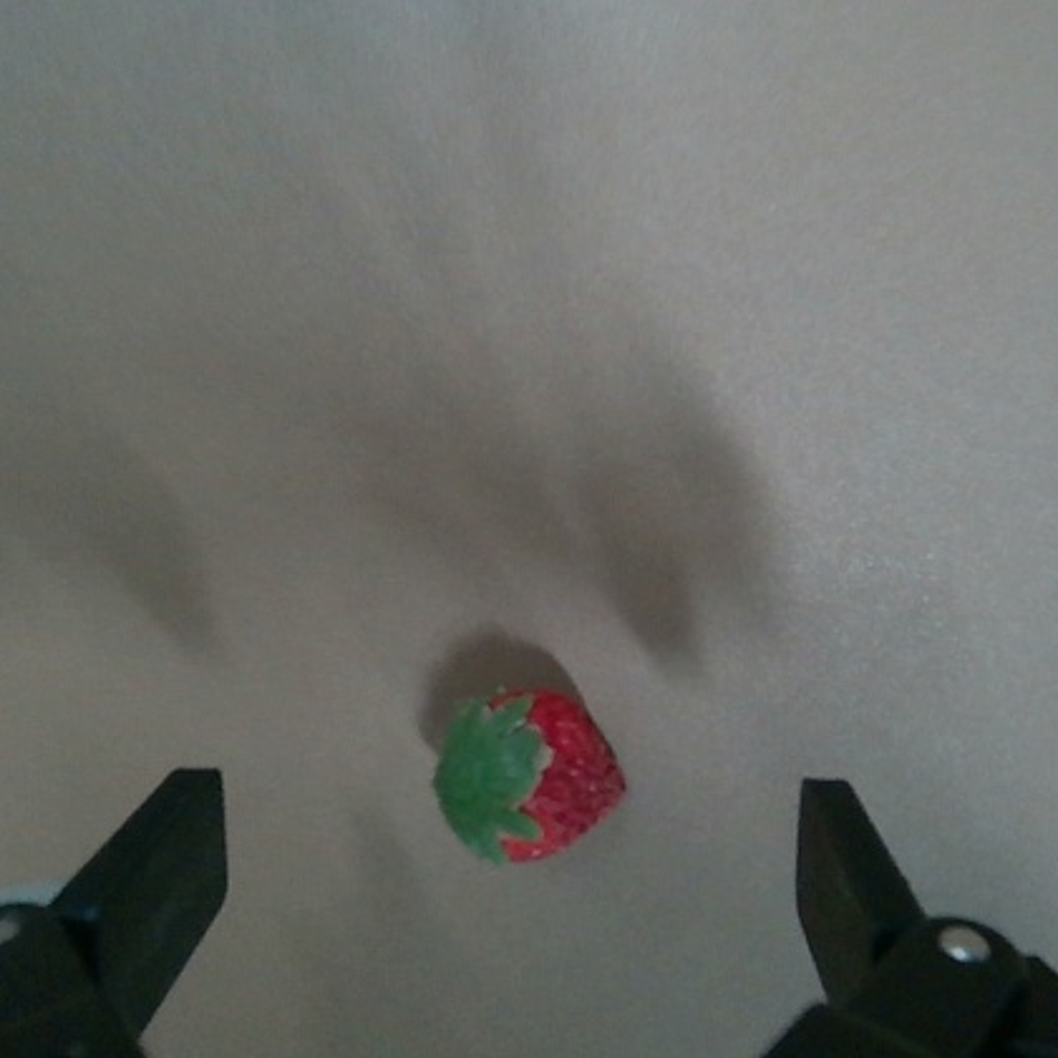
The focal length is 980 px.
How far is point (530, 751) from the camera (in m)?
0.176
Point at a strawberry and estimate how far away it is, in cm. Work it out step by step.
Location: (530, 774)
Opposite edges: (447, 819), (593, 722)
Apparent size = sqrt((593 - 447)**2 + (819 - 722)**2) = 175 px
True size ~ 3.2 cm
Distance from the camera = focal length * true size / apparent size = 980 * 3.2 / 175 = 17.9 cm
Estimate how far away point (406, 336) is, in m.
0.179
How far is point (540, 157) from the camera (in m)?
0.172
